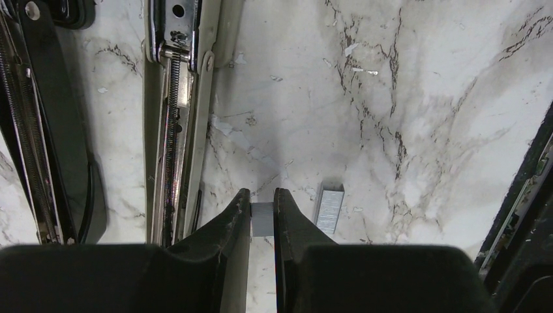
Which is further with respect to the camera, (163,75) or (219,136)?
(219,136)

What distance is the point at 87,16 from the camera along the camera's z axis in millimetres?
118

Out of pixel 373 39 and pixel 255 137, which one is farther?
pixel 255 137

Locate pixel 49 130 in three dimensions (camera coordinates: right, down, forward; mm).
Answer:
(-102, -13, 123)

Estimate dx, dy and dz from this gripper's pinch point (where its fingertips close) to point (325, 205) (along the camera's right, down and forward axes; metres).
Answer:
(0.034, 0.007, 0.013)

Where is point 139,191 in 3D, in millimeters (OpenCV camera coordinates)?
(-85, 19, 172)

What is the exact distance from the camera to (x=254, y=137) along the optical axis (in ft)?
0.491

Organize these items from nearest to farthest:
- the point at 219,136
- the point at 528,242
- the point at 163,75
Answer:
the point at 163,75
the point at 219,136
the point at 528,242

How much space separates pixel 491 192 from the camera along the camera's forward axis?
0.163m

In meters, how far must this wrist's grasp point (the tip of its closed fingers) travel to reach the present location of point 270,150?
0.024

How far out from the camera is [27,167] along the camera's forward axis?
0.131 meters

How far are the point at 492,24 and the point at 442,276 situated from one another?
0.433 feet

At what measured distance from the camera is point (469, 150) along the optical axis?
0.491 feet

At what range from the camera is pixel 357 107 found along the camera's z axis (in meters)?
0.139

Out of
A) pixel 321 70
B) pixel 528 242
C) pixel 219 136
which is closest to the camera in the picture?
pixel 321 70

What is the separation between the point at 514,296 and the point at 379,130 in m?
0.184

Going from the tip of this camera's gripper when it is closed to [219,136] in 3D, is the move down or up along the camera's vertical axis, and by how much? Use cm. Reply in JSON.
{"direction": "up", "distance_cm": 3.1}

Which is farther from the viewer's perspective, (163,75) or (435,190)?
(435,190)

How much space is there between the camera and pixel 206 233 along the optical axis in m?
0.087

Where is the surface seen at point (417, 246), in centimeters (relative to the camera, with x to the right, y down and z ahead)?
(1.7, 1.1, 3.5)

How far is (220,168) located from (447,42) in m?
0.127

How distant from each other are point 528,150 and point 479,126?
0.113 ft

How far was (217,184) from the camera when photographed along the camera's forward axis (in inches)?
6.57

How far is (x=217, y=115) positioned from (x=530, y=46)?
0.475 ft

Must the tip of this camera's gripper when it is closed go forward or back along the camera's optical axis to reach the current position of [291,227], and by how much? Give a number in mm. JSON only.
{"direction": "back", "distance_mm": 57}

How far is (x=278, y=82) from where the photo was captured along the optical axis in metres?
0.134

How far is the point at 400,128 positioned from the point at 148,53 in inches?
4.72
